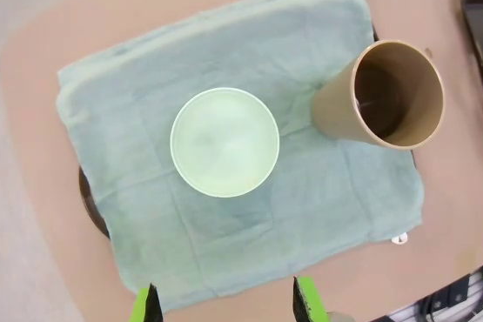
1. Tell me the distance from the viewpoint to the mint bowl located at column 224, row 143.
Roughly 35.5 centimeters
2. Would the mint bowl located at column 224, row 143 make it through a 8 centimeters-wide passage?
No
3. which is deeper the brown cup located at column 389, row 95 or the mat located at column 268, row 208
The mat
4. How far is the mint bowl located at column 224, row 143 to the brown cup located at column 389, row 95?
Roughly 19.0 centimeters
